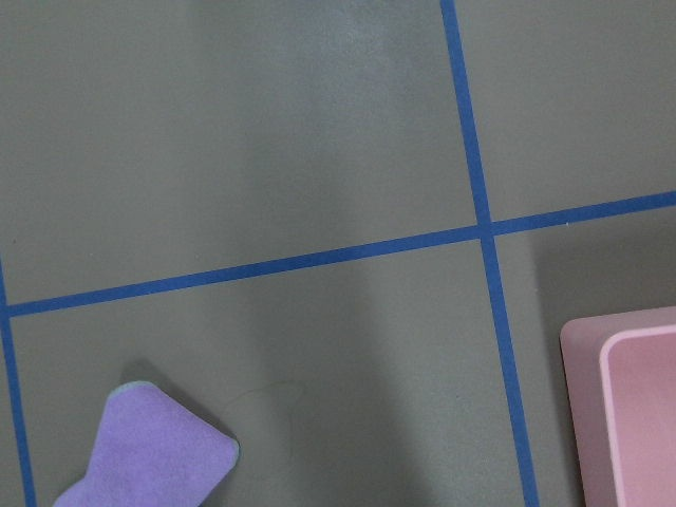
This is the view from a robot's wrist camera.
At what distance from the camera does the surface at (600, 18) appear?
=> 348 millimeters
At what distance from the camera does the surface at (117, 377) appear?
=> 400 millimeters
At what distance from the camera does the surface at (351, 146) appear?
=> 373 millimeters
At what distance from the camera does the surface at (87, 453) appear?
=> 405 millimeters
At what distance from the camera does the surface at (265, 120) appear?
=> 382 millimeters
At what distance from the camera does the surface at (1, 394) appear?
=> 414 millimeters
